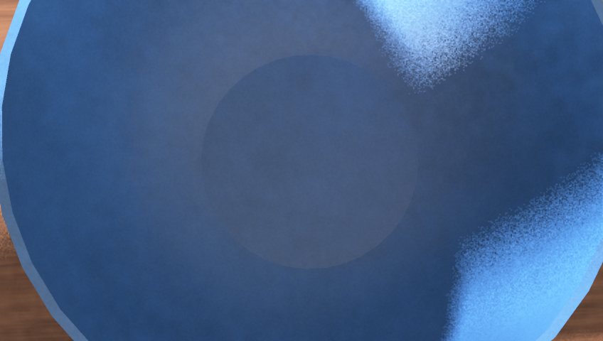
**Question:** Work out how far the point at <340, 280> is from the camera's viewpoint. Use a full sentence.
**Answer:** From the lens, the point at <340, 280> is about 43.3 cm away.

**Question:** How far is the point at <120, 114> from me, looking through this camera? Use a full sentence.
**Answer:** The photo places the point at <120, 114> at a depth of 42.7 cm.

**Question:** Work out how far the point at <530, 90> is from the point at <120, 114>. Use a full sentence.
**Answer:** Between the point at <530, 90> and the point at <120, 114>, the distance is 13.5 cm.

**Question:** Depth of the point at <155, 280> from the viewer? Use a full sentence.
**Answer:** The range from the camera to the point at <155, 280> is 41.6 cm.

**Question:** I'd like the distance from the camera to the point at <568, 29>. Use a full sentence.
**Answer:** From the viewpoint of this photo, the point at <568, 29> is 39.4 cm away.

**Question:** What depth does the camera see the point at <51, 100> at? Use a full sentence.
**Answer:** The point at <51, 100> lies at roughly 40.1 cm from the camera.

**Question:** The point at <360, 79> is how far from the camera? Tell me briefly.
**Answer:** The point at <360, 79> is at a depth of 44.6 cm.

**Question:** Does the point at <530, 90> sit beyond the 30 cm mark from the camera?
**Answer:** Yes.

